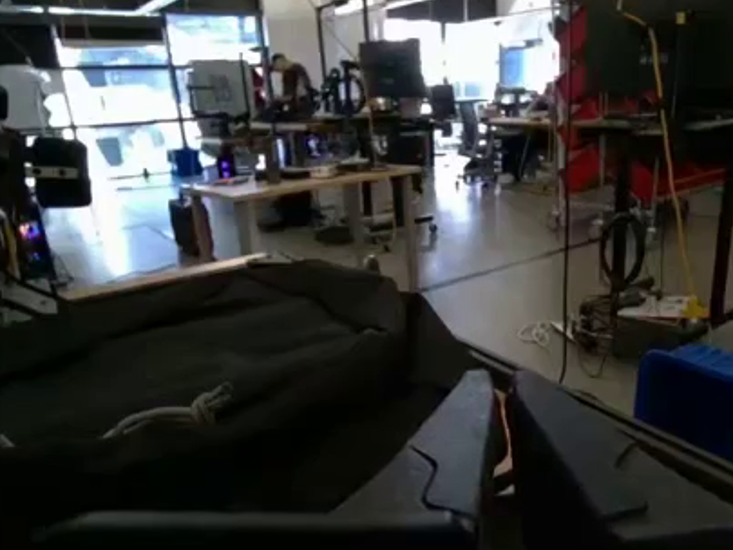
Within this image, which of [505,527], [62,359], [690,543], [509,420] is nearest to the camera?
[690,543]

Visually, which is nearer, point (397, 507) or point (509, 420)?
point (397, 507)

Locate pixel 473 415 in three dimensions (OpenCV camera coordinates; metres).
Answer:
(0.015, 0.020, 0.082)

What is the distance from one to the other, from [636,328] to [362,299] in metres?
2.294

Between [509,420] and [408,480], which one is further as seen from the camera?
[509,420]

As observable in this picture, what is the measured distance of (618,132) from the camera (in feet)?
7.928

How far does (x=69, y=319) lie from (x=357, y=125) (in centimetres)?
325.1

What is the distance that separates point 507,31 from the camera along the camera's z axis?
4.970m

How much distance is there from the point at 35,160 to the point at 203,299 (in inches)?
9.37

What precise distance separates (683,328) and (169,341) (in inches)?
94.33

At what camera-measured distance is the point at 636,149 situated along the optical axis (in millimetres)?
2372

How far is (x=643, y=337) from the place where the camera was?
2.411 metres

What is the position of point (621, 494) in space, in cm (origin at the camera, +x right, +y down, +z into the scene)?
(2.7, 2.3, 5.9)

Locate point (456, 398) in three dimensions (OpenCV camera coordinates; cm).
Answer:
(1.4, 1.9, 9.0)

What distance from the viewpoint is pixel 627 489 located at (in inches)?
2.36

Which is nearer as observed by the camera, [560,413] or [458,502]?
[458,502]

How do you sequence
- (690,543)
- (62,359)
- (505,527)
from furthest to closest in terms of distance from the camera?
(62,359) > (505,527) > (690,543)

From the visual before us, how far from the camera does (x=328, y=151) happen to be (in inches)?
142.89

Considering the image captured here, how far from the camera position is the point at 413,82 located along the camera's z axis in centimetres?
356.8

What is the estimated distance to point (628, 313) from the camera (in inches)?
97.75

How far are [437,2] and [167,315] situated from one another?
205.33 inches

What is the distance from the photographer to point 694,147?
2.122 m
